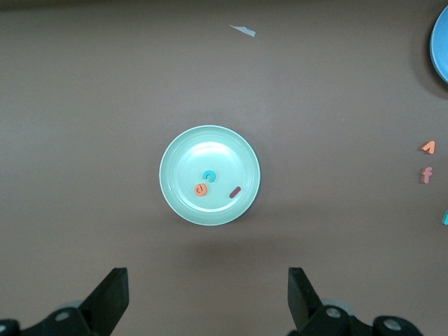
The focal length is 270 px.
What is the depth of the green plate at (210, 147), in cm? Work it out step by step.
True size ≈ 19.9 cm
Opposite edges: (173, 139), (245, 211)
Size in the image = √((245 - 173)² + (211 - 139)²) = 102 px
Distance from the camera = focal length · true size / size in the image = 270 · 19.9 / 102 = 52.7 cm
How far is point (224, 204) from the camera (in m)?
0.550
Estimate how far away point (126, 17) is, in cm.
54.1
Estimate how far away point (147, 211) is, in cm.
56.2
